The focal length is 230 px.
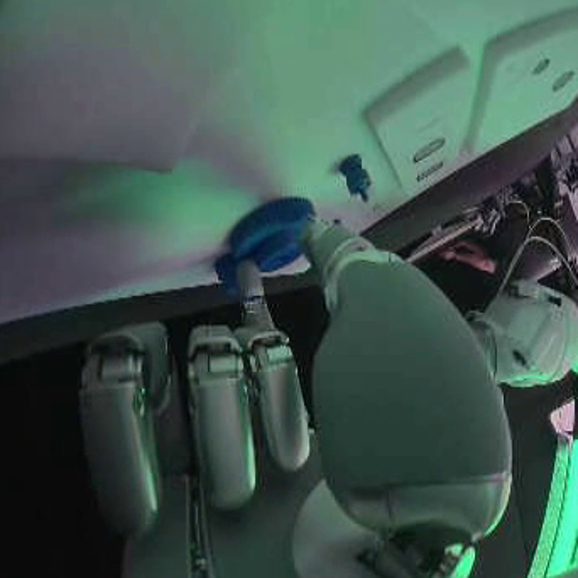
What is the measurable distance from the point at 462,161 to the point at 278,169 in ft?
0.62

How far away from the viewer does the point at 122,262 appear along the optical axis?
10.5cm

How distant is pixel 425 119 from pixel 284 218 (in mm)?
89

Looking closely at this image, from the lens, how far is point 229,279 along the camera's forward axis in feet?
0.53

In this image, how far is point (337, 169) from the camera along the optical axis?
0.13m

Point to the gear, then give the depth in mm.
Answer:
(267, 234), 138 mm

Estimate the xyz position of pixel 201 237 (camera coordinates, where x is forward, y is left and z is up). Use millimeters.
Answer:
(127, 51, 24)

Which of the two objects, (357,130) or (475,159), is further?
(475,159)

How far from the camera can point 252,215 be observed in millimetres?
131

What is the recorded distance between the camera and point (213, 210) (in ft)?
0.36

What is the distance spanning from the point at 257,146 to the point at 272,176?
0.080 ft

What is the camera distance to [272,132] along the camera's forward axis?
0.266ft

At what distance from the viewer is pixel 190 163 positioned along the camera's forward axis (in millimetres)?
76

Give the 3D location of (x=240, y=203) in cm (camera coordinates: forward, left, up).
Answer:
(11.7, 2.6, 3.6)

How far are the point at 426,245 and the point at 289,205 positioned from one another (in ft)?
5.33

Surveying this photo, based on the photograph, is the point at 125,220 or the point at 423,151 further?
the point at 423,151

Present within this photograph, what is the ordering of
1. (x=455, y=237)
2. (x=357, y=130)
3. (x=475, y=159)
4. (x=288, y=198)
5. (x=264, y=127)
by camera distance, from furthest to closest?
(x=455, y=237) → (x=475, y=159) → (x=288, y=198) → (x=357, y=130) → (x=264, y=127)

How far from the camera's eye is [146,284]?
0.14 m
